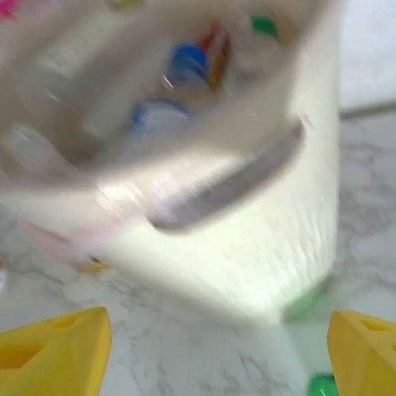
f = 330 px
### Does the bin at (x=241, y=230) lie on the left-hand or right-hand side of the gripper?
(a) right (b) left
(a)

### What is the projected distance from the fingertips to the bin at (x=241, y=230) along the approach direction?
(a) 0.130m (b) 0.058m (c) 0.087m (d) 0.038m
(c)

